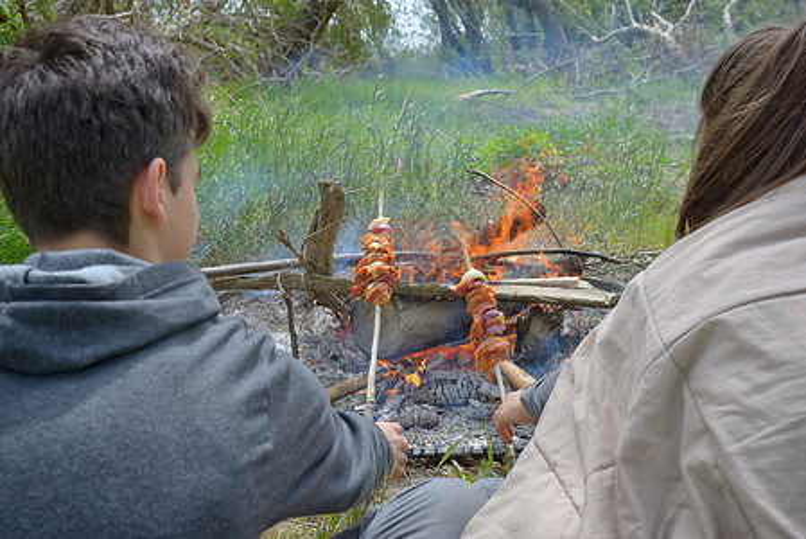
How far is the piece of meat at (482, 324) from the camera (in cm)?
224.2
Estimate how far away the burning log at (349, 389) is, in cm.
272.7
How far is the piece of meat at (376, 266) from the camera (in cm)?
232.8
